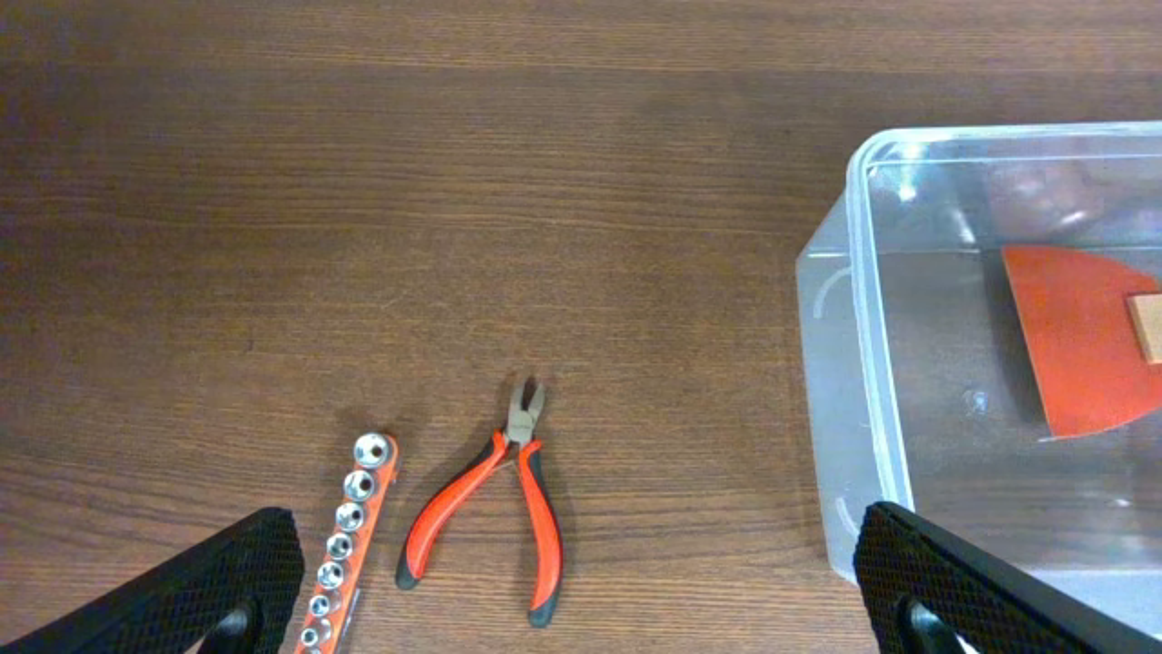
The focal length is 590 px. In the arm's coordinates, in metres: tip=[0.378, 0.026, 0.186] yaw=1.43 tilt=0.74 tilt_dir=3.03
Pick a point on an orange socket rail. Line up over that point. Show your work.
Orange socket rail: at (369, 480)
Where the gripper would land: (589, 514)
Offset right in the image ≈ -0.101 m
Offset up in the image ≈ 0.014 m
Image right, in the arm's axes = (cos(yaw), sin(yaw)) = (cos(1.43), sin(1.43)) = (0.140, 0.990)
Image up, in the arm's axes = (-sin(yaw), cos(yaw)) = (-0.990, 0.140)
Move = offset right × image right + offset up × image up = -0.101 × (0.140, 0.990) + 0.014 × (-0.990, 0.140) = (-0.028, -0.098) m
New position = tip + move = (0.378, 0.026) + (-0.028, -0.098) = (0.350, -0.072) m
Length of the move = √((-0.028)² + (-0.098)²) = 0.102 m
Already lined up (within 0.02 m)? 0.102 ≥ 0.02, so no
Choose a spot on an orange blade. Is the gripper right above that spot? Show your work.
Orange blade: at (1099, 384)
Where the gripper would land: (589, 514)
Offset right in the image ≈ 0.247 m
Offset up in the image ≈ 0.062 m
Image right, in the arm's axes = (cos(yaw), sin(yaw)) = (cos(1.43), sin(1.43)) = (0.140, 0.990)
Image up, in the arm's axes = (-sin(yaw), cos(yaw)) = (-0.990, 0.140)
Move = offset right × image right + offset up × image up = 0.247 × (0.140, 0.990) + 0.062 × (-0.990, 0.140) = (-0.027, 0.253) m
New position = tip + move = (0.378, 0.026) + (-0.027, 0.253) = (0.351, 0.279) m
Length of the move = √((-0.027)² + 0.253²) = 0.254 m
Lined up (within 0.02 m)? 0.254 ≥ 0.02, so no
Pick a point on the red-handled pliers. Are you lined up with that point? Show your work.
Red-handled pliers: at (518, 436)
Where the gripper would land: (589, 514)
Offset right in the image ≈ -0.034 m
Offset up in the image ≈ 0.035 m
Image right, in the arm's axes = (cos(yaw), sin(yaw)) = (cos(1.43), sin(1.43)) = (0.140, 0.990)
Image up, in the arm's axes = (-sin(yaw), cos(yaw)) = (-0.990, 0.140)
Move = offset right × image right + offset up × image up = -0.034 × (0.140, 0.990) + 0.035 × (-0.990, 0.140) = (-0.039, -0.029) m
New position = tip + move = (0.378, 0.026) + (-0.039, -0.029) = (0.339, -0.003) m
Length of the move = √((-0.039)² + (-0.029)²) = 0.049 m
Lined up (within 0.02 m)? 0.049 ≥ 0.02, so no
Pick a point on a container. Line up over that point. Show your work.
Container: at (930, 433)
Where the gripper would land: (589, 514)
Offset right in the image ≈ 0.168 m
Offset up in the image ≈ 0.040 m
Image right, in the arm's axes = (cos(yaw), sin(yaw)) = (cos(1.43), sin(1.43)) = (0.140, 0.990)
Image up, in the arm's axes = (-sin(yaw), cos(yaw)) = (-0.990, 0.140)
Move = offset right × image right + offset up × image up = 0.168 × (0.140, 0.990) + 0.040 × (-0.990, 0.140) = (-0.016, 0.172) m
New position = tip + move = (0.378, 0.026) + (-0.016, 0.172) = (0.362, 0.198) m
Length of the move = √((-0.016)² + 0.172²) = 0.173 m
Already lined up (within 0.02 m)? 0.173 ≥ 0.02, so no
